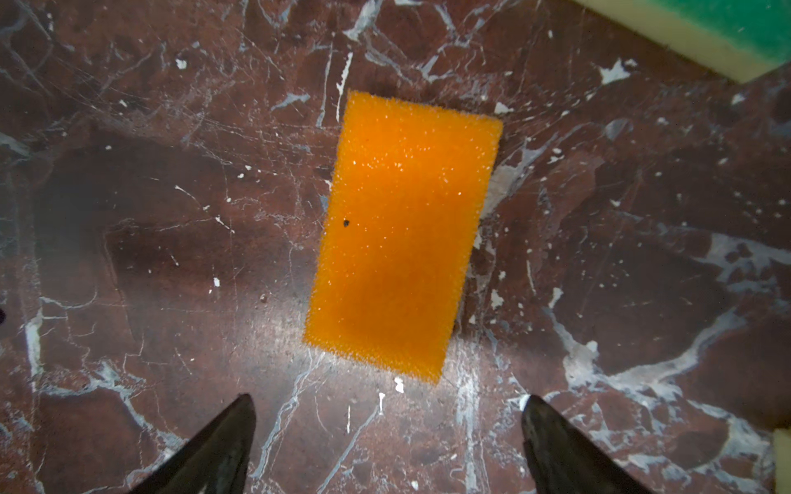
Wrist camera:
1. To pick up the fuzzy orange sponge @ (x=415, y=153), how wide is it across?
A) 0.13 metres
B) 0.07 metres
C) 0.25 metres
B
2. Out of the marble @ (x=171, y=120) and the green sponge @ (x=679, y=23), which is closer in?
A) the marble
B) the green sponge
B
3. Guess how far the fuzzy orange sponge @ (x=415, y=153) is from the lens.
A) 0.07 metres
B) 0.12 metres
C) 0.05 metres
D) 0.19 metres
B
